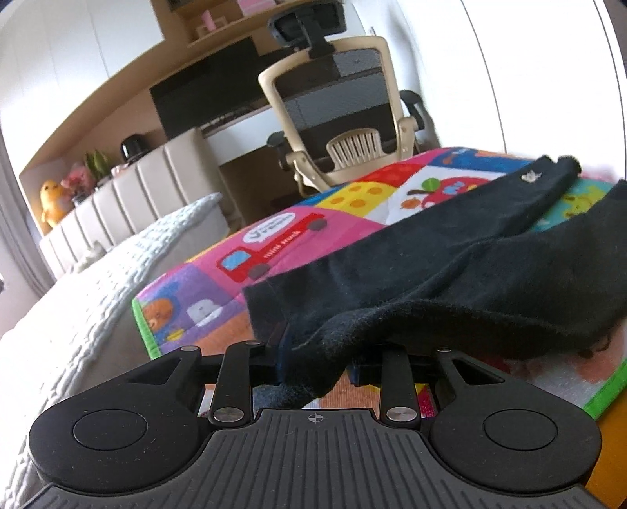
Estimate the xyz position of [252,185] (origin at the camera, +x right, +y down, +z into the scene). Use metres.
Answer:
(-0.368, -0.433, 1.668)

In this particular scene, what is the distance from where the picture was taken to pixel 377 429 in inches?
2.19

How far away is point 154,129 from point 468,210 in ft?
6.448

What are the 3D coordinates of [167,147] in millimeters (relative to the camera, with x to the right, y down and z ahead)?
(-689, -522, 1179)

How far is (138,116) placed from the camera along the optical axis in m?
1.546

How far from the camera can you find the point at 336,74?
34.31 inches

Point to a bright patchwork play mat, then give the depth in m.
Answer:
(297, 234), 0.395 m

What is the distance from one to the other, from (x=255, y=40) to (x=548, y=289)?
1872 millimetres

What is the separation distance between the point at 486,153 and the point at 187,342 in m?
0.552

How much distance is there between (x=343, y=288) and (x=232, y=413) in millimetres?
205

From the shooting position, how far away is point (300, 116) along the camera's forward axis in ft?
3.211

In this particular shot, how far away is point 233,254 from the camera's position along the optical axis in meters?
0.399

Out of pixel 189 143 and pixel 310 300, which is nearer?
pixel 310 300

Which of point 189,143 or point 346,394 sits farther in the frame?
point 189,143

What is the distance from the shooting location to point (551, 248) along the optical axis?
0.566 feet

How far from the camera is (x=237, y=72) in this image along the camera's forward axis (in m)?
1.394

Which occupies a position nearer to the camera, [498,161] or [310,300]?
[310,300]

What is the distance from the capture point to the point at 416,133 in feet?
3.759
